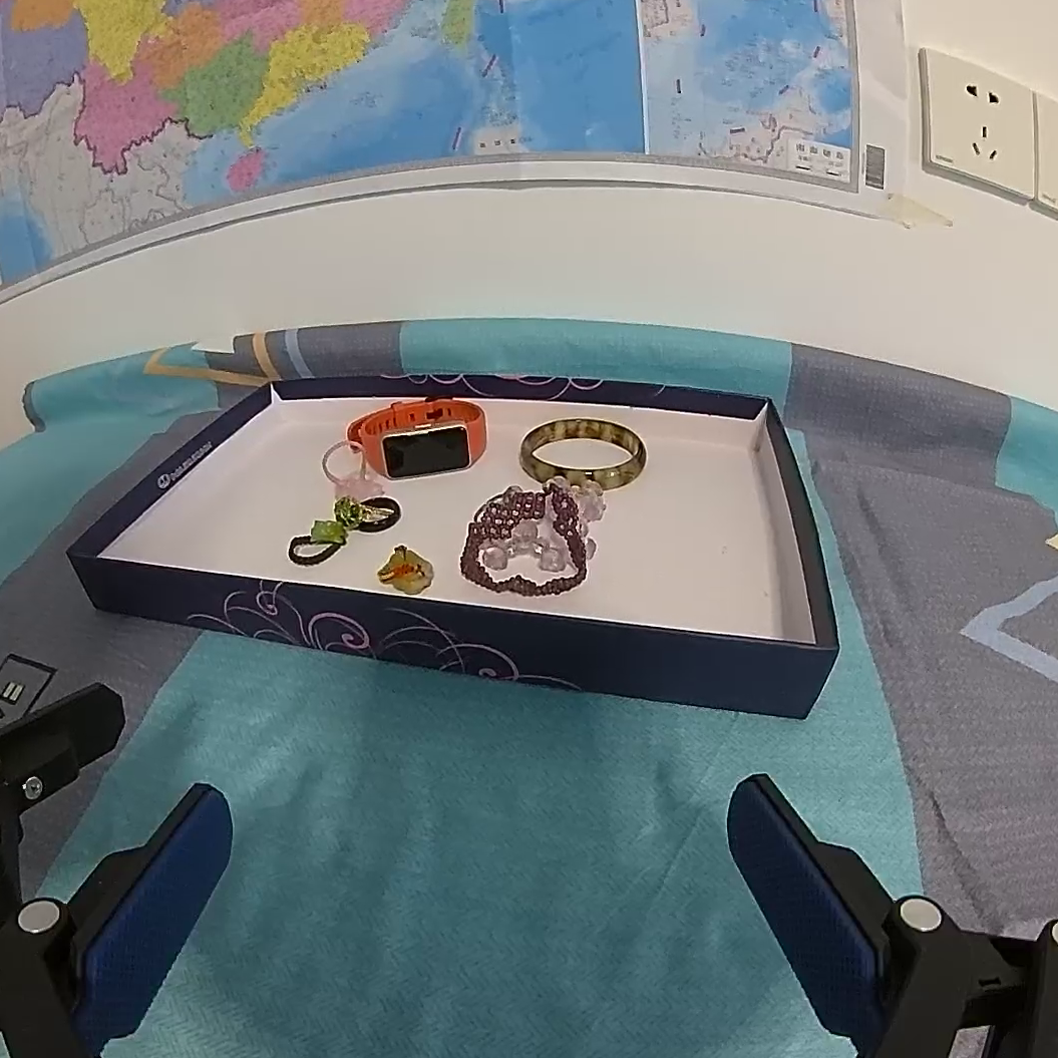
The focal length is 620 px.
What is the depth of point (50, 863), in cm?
15.0
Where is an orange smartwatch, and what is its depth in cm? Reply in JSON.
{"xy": [412, 438], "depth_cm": 28.3}
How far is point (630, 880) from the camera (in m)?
0.142
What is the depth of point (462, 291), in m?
0.369
